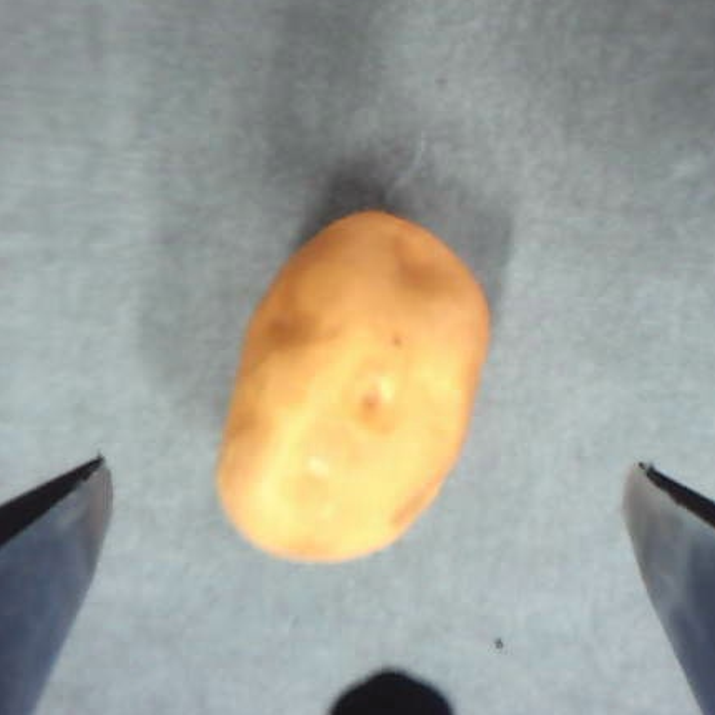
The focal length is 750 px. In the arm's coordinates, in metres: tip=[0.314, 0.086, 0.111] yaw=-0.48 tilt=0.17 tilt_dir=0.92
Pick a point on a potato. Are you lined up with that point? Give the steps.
Potato: pixel (354, 385)
Spot straight below the gripper: (374, 405)
Offset right in the picture ≈ -0.005 m
Offset up in the picture ≈ 0.004 m
Picture right, in the arm's axes = (cos(yaw), sin(yaw)) = (cos(-0.48), sin(-0.48)) = (0.887, -0.462)
Picture up, in the arm's axes = (-sin(yaw), cos(yaw)) = (0.462, 0.887)
Move = offset right * picture right + offset up * picture up = -0.005 * (0.887, -0.462) + 0.004 * (0.462, 0.887) = (-0.003, 0.006) m
New position = tip + move = (0.314, 0.086) + (-0.003, 0.006) = (0.311, 0.092) m
Distance to move = sqrt((-0.003)^2 + 0.006^2) = 0.007 m
Lined up (within 0.02 m)? 0.007 < 0.02, so yes
